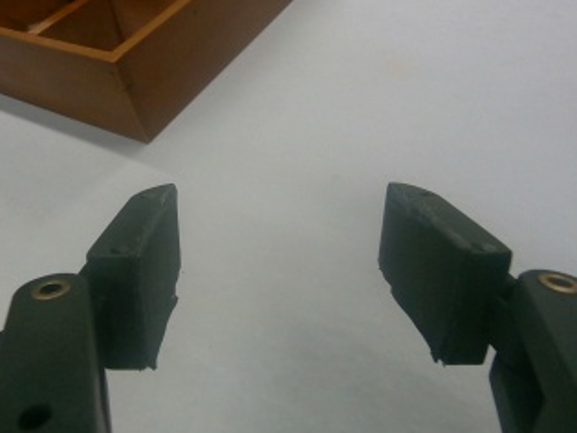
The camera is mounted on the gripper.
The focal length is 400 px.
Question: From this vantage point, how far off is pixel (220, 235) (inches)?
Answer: 6.9 in

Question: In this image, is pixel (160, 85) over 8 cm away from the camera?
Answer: yes

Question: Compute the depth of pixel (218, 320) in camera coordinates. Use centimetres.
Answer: 15.1 cm

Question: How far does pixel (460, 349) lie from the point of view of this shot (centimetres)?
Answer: 8.2 cm

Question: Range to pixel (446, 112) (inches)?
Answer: 8.6 in

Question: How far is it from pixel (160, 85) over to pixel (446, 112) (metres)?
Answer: 0.152 m

